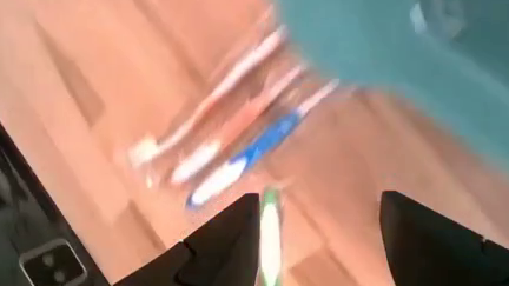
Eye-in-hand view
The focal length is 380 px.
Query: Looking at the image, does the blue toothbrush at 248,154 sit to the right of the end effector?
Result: No
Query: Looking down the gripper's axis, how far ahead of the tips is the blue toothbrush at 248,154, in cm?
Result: 14 centimeters
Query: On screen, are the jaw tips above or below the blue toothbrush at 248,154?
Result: Below
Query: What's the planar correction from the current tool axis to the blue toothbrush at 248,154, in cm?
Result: 4 centimeters to the left / 4 centimeters down
